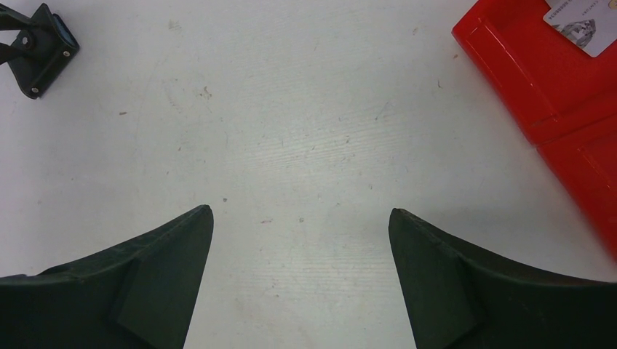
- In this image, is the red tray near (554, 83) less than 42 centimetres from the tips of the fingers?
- yes
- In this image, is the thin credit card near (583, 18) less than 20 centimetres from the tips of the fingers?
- no
